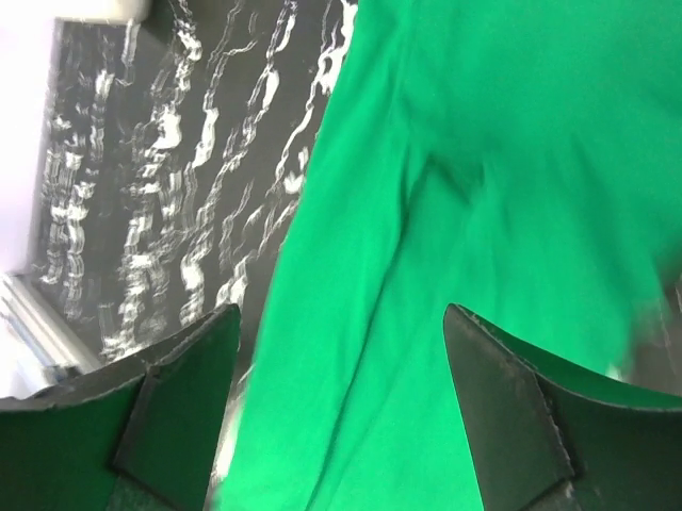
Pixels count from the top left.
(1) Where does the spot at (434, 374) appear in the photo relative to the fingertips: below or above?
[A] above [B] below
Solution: [B]
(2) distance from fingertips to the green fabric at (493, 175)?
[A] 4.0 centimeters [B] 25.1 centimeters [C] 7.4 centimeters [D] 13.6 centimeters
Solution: [D]
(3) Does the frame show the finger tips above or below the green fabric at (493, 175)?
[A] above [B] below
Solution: [B]
